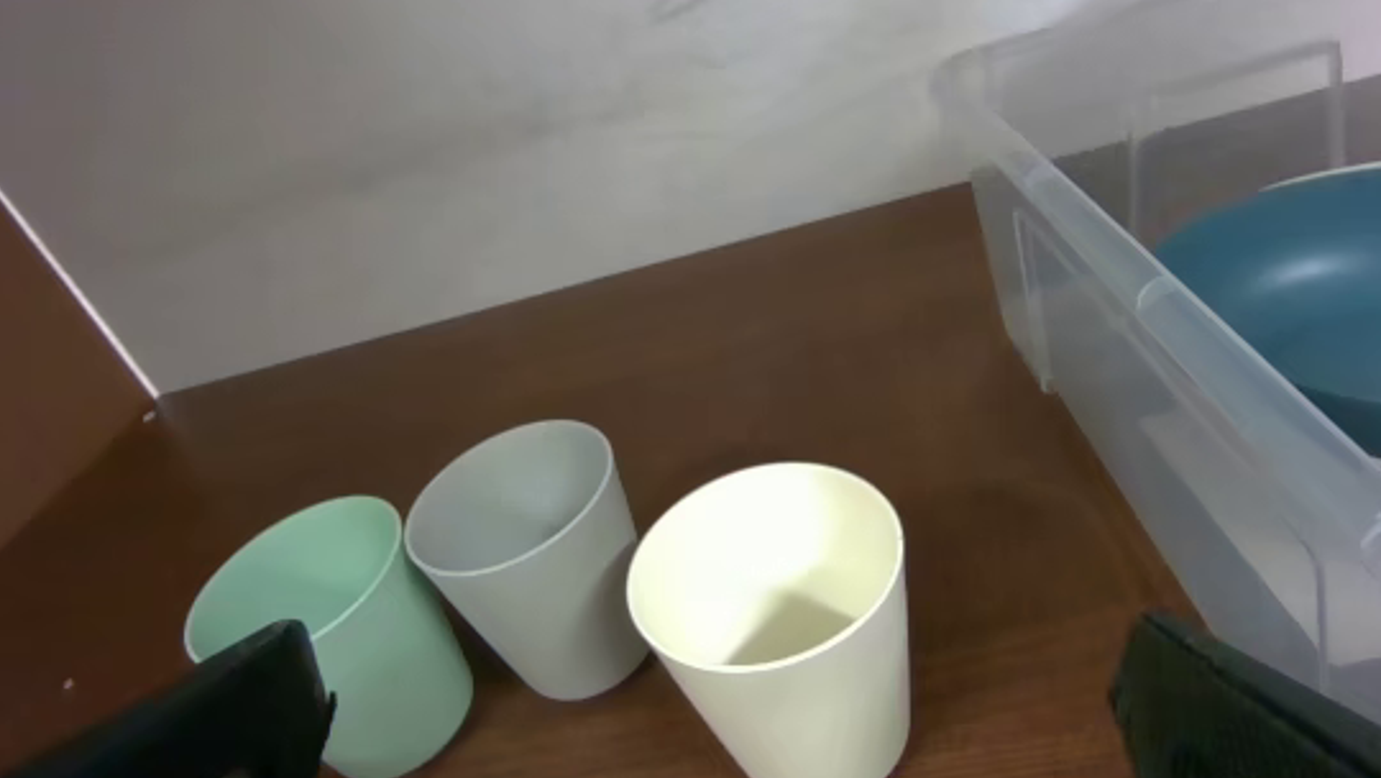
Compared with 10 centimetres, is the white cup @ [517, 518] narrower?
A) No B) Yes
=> B)
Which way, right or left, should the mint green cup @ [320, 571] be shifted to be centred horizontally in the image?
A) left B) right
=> B)
